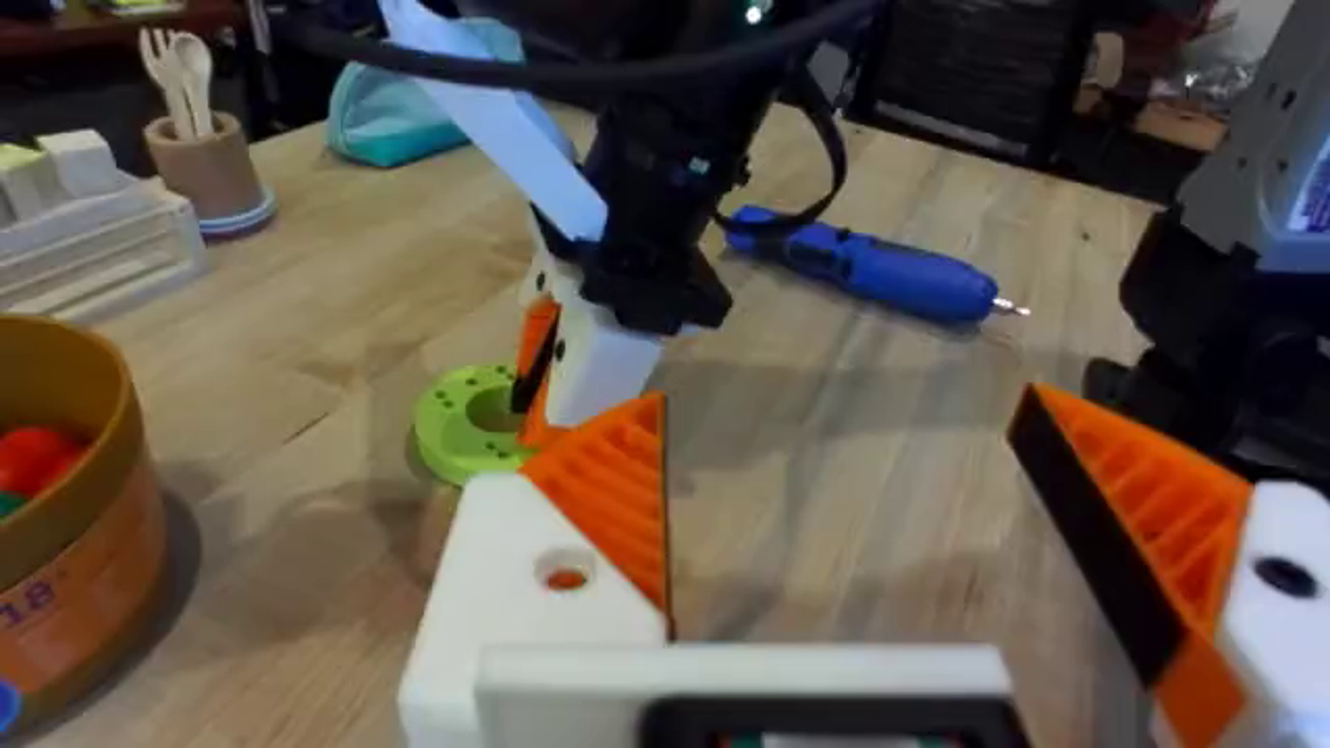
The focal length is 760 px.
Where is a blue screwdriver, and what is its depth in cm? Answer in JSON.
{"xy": [925, 283], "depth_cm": 53.4}
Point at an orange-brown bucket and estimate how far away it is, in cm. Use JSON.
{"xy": [86, 532], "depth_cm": 24.3}
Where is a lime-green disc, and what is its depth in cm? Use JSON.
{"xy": [468, 424], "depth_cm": 38.6}
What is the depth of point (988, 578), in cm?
37.2
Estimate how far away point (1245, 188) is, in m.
0.329
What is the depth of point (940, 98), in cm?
167.9
